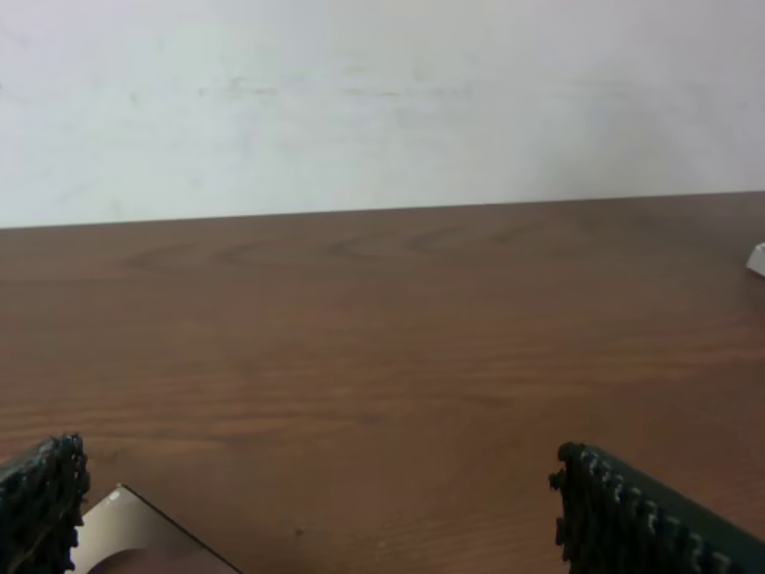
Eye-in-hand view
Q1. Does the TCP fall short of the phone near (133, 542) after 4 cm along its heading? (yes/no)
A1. Yes.

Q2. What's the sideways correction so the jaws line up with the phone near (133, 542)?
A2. Left by 9.6 cm.

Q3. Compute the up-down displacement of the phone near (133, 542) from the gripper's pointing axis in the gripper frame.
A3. Down by 14.6 cm.

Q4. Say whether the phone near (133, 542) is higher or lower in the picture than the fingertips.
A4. Lower.

